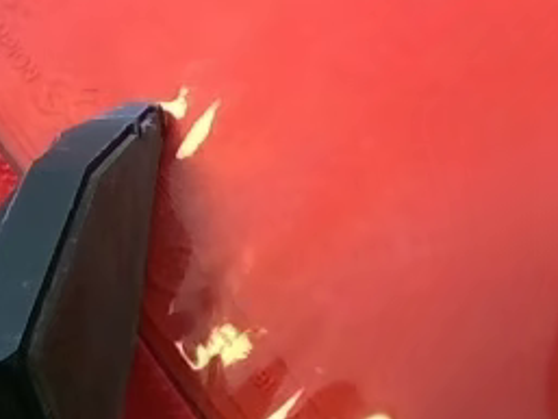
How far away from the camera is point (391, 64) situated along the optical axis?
0.415ft

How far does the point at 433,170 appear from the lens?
0.408ft

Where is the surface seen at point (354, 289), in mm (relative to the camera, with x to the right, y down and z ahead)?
(11, 11, 122)

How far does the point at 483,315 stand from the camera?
0.395 ft

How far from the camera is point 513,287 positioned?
0.397ft

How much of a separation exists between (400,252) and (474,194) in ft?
0.046

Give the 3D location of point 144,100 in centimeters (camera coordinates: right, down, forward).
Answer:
(-2.0, -1.6, 12.7)

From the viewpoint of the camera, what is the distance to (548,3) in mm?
126

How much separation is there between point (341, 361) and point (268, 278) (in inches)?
0.60

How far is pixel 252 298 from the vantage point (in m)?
0.122

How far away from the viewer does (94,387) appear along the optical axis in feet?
0.302

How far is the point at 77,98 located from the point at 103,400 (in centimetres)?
5.0

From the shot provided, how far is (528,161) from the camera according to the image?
0.407 feet

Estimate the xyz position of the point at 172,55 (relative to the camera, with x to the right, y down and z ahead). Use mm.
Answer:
(-16, -23, 128)

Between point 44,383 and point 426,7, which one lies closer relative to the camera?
point 44,383

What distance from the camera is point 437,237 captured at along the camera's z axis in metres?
0.123

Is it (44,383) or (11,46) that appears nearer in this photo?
(44,383)

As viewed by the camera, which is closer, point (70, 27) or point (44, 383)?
point (44, 383)

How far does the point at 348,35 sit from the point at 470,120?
22 millimetres
